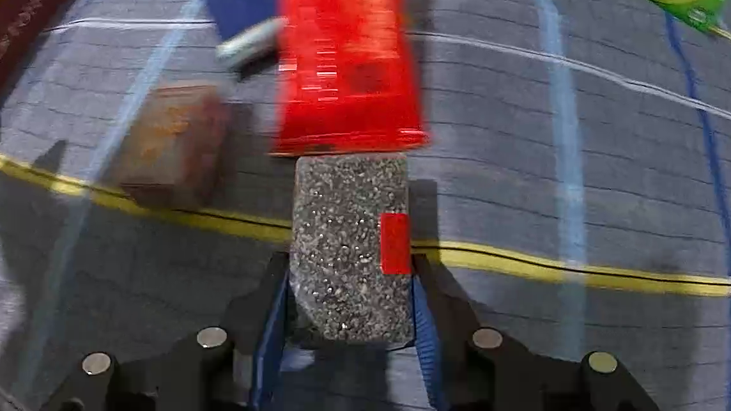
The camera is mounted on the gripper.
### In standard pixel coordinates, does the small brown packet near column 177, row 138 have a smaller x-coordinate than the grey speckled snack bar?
yes

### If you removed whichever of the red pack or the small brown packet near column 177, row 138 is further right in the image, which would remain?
the small brown packet

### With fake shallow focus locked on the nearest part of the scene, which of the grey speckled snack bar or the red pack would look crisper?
the grey speckled snack bar

